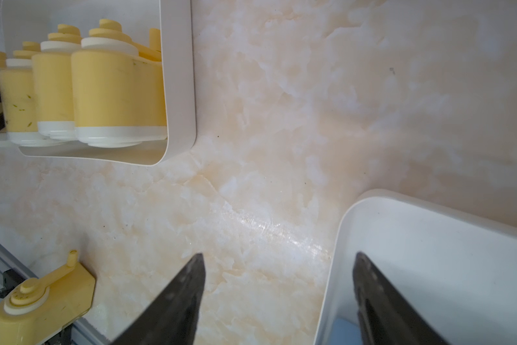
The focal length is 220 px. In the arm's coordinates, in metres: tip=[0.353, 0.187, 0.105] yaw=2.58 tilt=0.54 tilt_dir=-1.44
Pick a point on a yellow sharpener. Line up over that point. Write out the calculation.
Yellow sharpener: pixel (48, 301)
Spot straight below the gripper: (320, 204)
Offset right in the image ~ -0.316 m
Offset up in the image ~ -0.135 m
Image right, in the arm's axes = (cos(yaw), sin(yaw)) = (cos(2.58), sin(2.58)) = (-0.846, 0.533)
Image up, in the arm's axes = (-sin(yaw), cos(yaw)) = (-0.533, -0.846)
Move = offset right * image right + offset up * image up = -0.316 * (-0.846, 0.533) + (-0.135) * (-0.533, -0.846) = (0.339, -0.054) m
Goal = tip + move = (0.353, 0.187) + (0.339, -0.054) = (0.692, 0.133) m
Distance to move = sqrt(0.339**2 + (-0.054)**2) = 0.343 m
Lined up before moving (within 0.02 m)? 0.343 >= 0.02, so no
